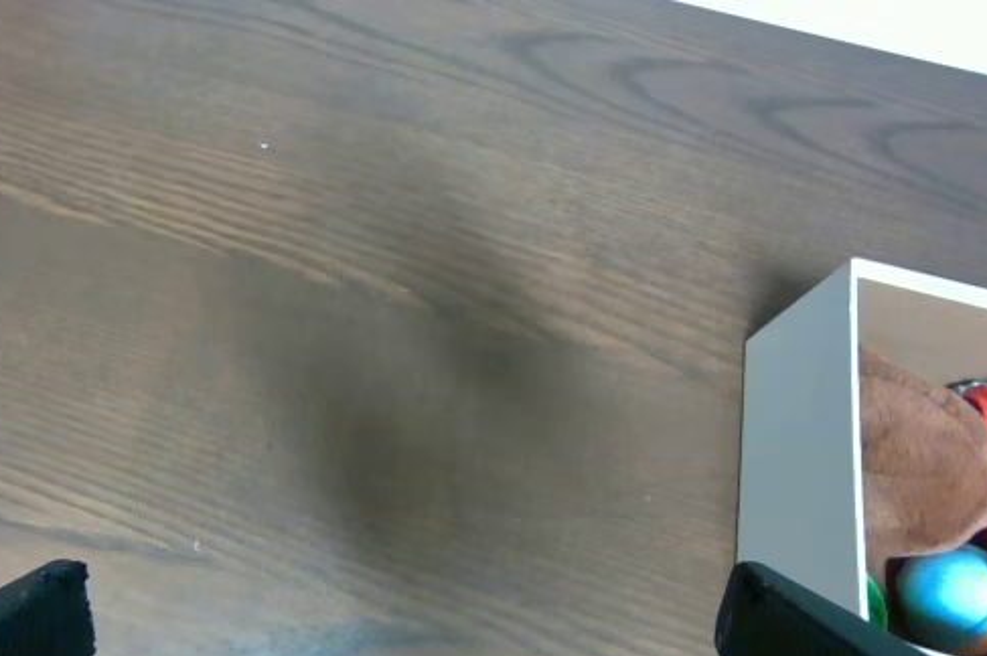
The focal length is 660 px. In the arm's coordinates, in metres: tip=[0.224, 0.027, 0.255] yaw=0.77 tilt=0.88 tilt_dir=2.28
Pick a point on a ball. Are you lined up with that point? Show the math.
Ball: pixel (961, 614)
Going straight down, the gripper lands at: (353, 644)
Offset right in the image ≈ 0.295 m
Offset up in the image ≈ 0.014 m
Image right, in the arm's axes = (cos(yaw), sin(yaw)) = (cos(0.77), sin(0.77)) = (0.718, 0.696)
Image up, in the arm's axes = (-sin(yaw), cos(yaw)) = (-0.696, 0.718)
Move = offset right × image right + offset up × image up = 0.295 × (0.718, 0.696) + 0.014 × (-0.696, 0.718) = (0.202, 0.215) m
New position = tip + move = (0.224, 0.027) + (0.202, 0.215) = (0.426, 0.242) m
Length of the move = √(0.202² + 0.215²) = 0.295 m
Lined up (within 0.02 m)? 0.295 ≥ 0.02, so no
